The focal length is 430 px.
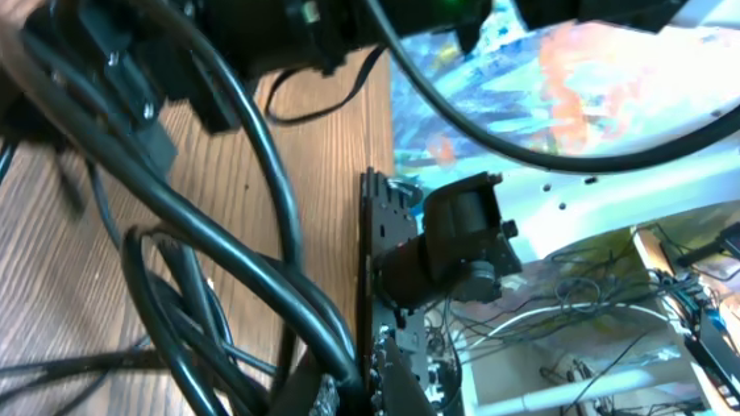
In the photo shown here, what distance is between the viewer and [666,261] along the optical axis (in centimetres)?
128.1

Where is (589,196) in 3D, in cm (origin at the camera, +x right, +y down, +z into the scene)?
(15.5, -0.8, 30.4)

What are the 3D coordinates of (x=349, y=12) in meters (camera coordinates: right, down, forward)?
(-0.008, -0.077, 0.166)

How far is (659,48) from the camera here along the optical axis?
83.4 cm

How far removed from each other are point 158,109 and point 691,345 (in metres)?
1.284

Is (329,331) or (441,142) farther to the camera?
(441,142)

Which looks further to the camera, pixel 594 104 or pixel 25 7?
pixel 594 104

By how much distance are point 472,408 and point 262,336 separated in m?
1.452

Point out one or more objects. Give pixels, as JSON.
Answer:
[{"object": "cables", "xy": [224, 250]}]

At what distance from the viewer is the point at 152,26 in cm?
14.8

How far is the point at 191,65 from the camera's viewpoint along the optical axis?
0.154m

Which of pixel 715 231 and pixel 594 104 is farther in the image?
pixel 715 231

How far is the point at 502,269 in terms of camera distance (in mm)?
334

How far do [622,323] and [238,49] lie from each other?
2.157 meters

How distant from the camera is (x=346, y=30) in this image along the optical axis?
17.1 centimetres

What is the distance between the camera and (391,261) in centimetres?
40.1

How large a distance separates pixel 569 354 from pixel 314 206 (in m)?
2.176

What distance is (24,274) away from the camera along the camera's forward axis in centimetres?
26.0
